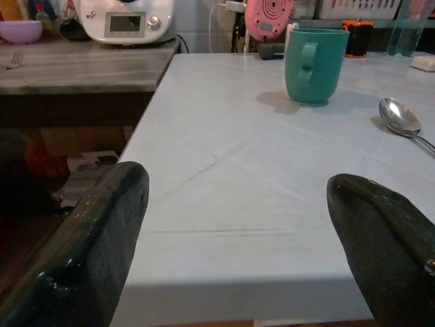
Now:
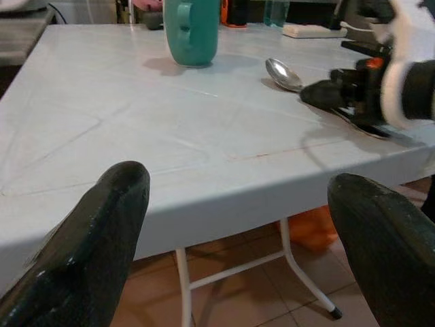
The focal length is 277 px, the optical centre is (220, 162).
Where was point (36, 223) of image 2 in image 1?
[156, 268]
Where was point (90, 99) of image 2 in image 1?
[207, 134]
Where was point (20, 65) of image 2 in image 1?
[152, 92]
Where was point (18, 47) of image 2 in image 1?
[151, 75]
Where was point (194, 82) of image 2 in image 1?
[309, 123]
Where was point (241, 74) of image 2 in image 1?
[361, 117]
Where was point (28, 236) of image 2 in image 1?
[149, 281]
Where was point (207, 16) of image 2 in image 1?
[331, 56]
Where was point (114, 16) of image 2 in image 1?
[229, 43]
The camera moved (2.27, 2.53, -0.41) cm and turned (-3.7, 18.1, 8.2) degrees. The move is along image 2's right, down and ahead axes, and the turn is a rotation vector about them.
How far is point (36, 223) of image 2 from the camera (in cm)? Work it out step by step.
Match in image 1: (156, 268)
Lens distortion: small
Corrected for the turn = (156, 268) rotated by (3.7, -18.1, -8.2) degrees = (74, 275)
Disparity in y = 275 - 223 = 52 px
Pixels from centre = 275 - 162 = 113 px
Depth = (focal length * move down - pixels from centre * move ahead) / disparity = (277 * 2.53 - 113 * (-0.41)) / 52 = (700.81 - (-46.33)) / 52 = 747.14 / 52 = 14.4 cm
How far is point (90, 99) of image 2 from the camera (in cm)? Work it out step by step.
Match in image 1: (207, 134)
Lens distortion: small
Corrected for the turn = (207, 134) rotated by (3.7, -18.1, -8.2) degrees = (109, 122)
Disparity in y = 122 - 99 = 23 px
Pixels from centre = 122 - 162 = -40 px
Depth = (focal length * move down - pixels from centre * move ahead) / disparity = (277 * 2.53 - (-40) * (-0.41)) / 23 = (700.81 - 16.4) / 23 = 684.41 / 23 = 29.8 cm
